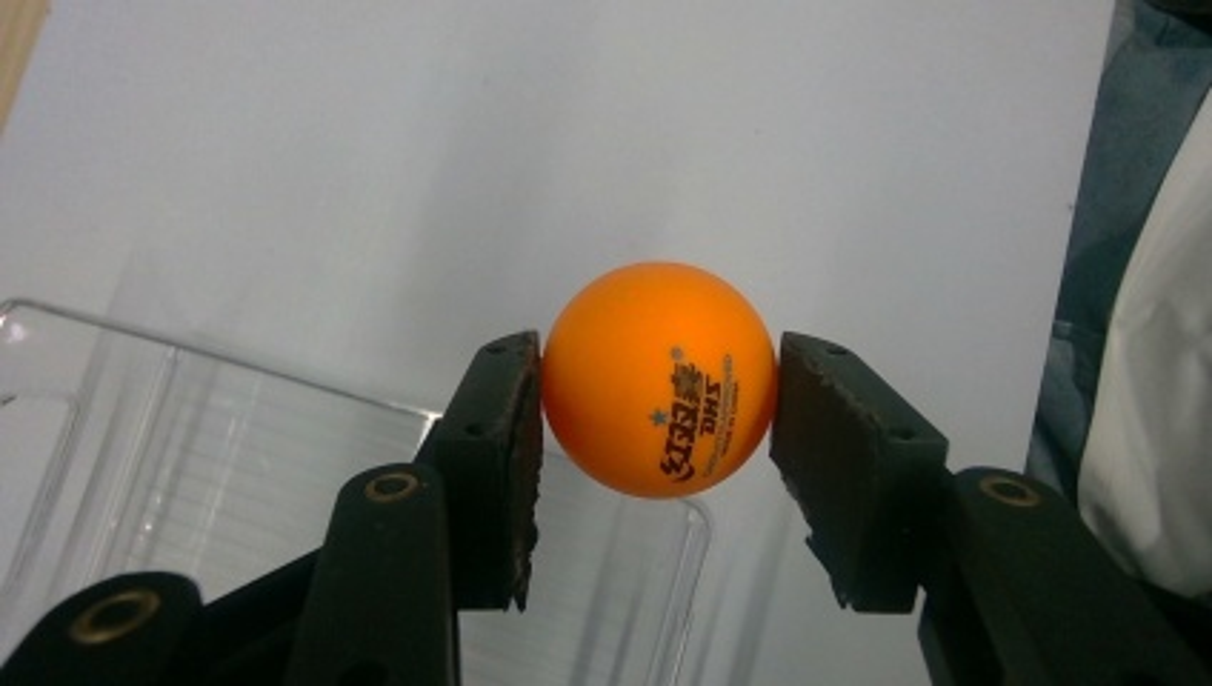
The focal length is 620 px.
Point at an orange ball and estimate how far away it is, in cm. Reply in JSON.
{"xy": [658, 353], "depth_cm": 7.9}
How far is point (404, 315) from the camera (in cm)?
28.2
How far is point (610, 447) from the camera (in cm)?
8.1
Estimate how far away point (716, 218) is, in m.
0.269
